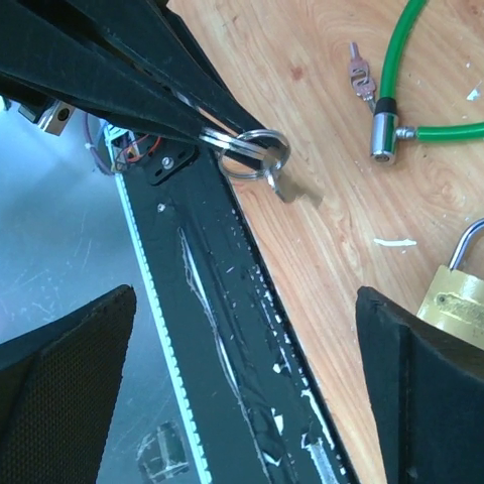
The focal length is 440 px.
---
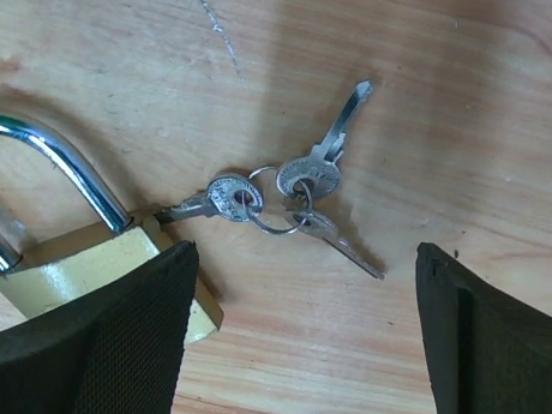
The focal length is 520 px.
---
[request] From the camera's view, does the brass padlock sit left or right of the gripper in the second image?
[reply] left
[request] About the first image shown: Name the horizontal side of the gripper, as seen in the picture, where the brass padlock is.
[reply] right
